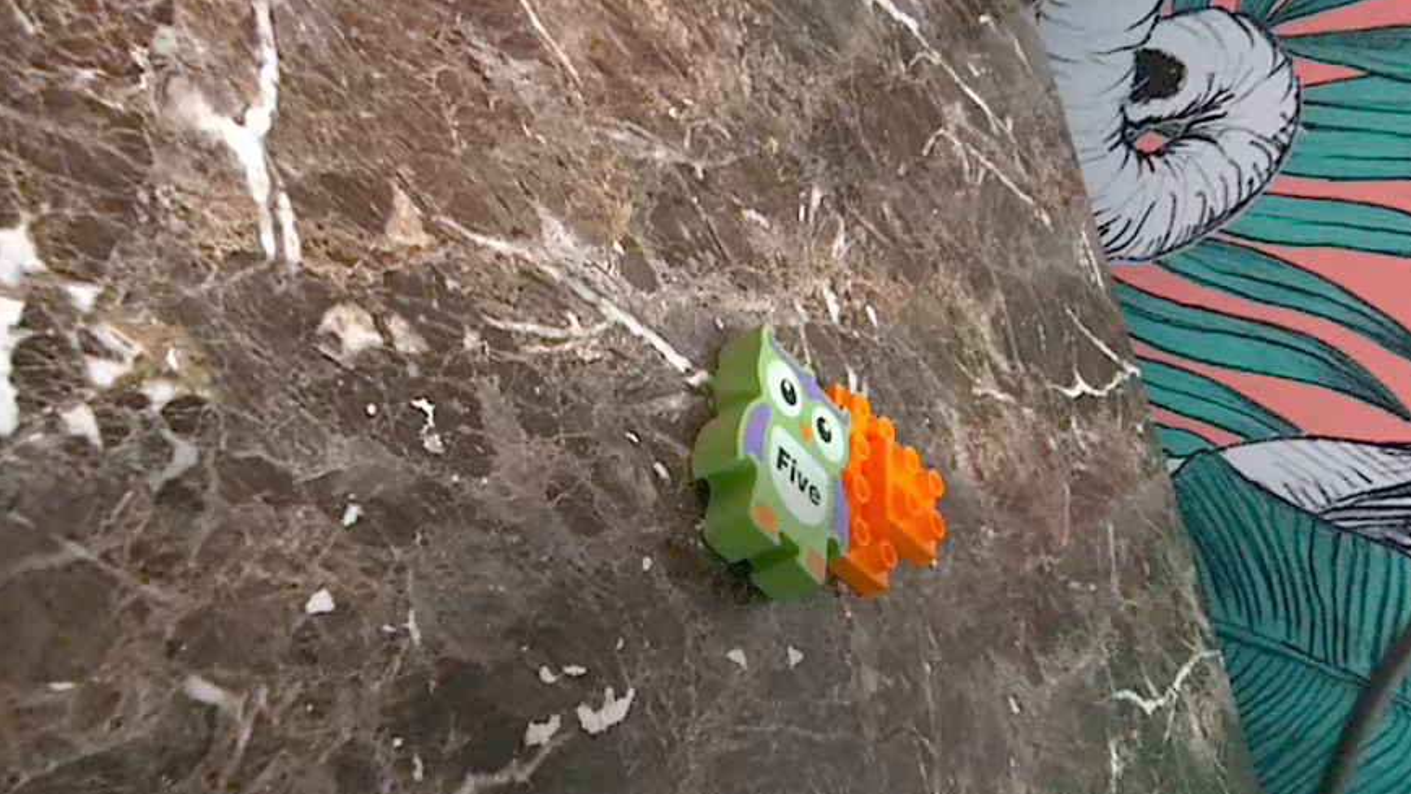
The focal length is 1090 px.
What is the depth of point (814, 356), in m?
0.395
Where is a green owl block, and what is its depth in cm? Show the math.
Position in the image: (775, 432)
Endpoints: (771, 332), (771, 595)
Size in pixels = 595 − 332 = 263 px
Physical size ≈ 7.6 cm
Distance from the camera = focal length × physical size / size in pixels = 1090 × 7.6 / 263 = 31.5 cm
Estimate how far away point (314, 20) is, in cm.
25.7
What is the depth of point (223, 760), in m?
0.194
